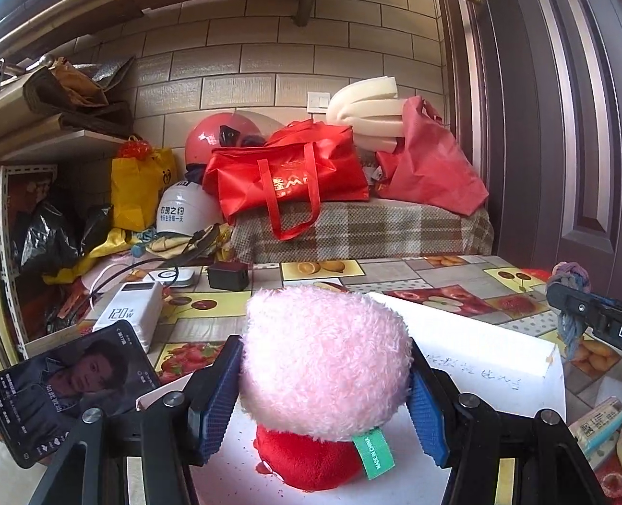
What's the z-distance of the black charger located at (228, 275) from the camera? 0.486 m.
Does pixel (84, 130) lie farther from the camera than the fluffy pink plush toy located at (326, 361)? Answer yes or no. Yes.
Out of the red plush ball located at (309, 462) and the white power bank located at (129, 313), which is closer in? The red plush ball.
Which object lies further away from the lens, pixel (374, 36) or pixel (164, 396)? Pixel (374, 36).
Distance to pixel (295, 41) exceeds distance to pixel (131, 326) by how much? 0.698 m.
